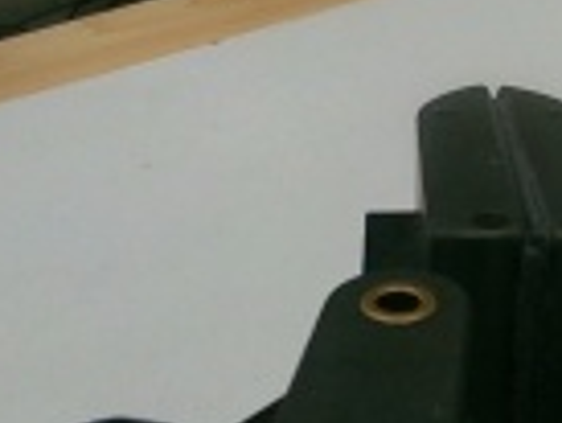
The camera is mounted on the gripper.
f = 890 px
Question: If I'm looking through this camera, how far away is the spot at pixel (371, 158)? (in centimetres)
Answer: Relative to the camera, the spot at pixel (371, 158) sits at a depth of 29.5 centimetres.

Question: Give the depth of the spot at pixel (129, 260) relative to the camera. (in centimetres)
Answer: From where the picture was taken, the spot at pixel (129, 260) is about 28.2 centimetres away.

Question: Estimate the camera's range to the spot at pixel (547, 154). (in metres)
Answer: The distance from the camera to the spot at pixel (547, 154) is 0.091 metres.

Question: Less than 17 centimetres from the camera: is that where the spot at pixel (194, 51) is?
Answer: no

